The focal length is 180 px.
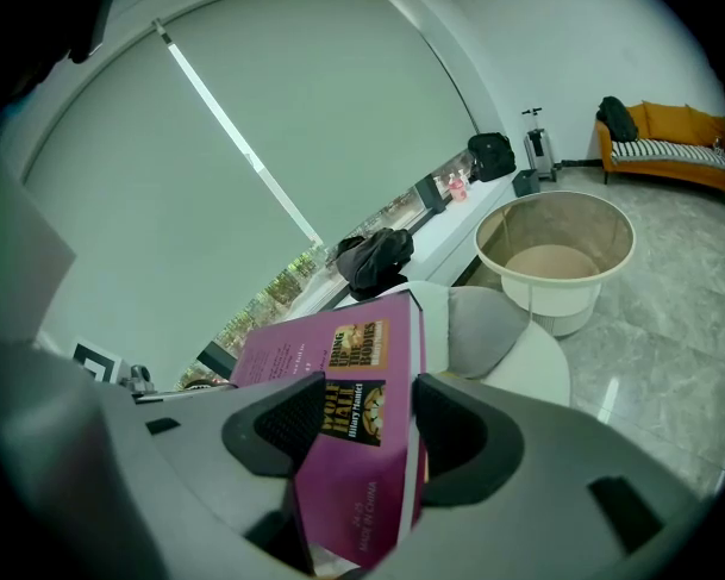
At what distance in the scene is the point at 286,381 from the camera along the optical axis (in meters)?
0.076

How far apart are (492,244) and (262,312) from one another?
49.00 inches

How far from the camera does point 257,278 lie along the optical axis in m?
0.738

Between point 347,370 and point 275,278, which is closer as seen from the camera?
point 347,370

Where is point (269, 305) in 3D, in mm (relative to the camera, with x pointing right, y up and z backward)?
(-547, -91, -993)

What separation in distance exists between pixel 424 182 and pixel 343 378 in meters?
1.273

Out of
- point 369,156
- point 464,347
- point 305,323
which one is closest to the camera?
point 305,323

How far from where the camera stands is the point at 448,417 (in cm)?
6.0

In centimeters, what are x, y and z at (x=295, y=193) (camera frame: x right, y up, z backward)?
(-29.6, 42.3, -71.2)

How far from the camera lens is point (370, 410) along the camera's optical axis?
8.5 cm

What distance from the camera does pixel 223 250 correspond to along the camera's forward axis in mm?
646

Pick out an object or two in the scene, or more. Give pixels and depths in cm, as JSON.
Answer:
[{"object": "book", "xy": [347, 447], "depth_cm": 7.9}]

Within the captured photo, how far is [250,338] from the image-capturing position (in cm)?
17.6

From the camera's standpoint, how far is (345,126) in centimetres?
71.0

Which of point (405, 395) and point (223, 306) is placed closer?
point (405, 395)

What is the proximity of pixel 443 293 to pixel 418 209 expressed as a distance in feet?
2.921

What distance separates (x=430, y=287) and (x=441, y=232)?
51.2 centimetres

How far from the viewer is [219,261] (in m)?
0.649
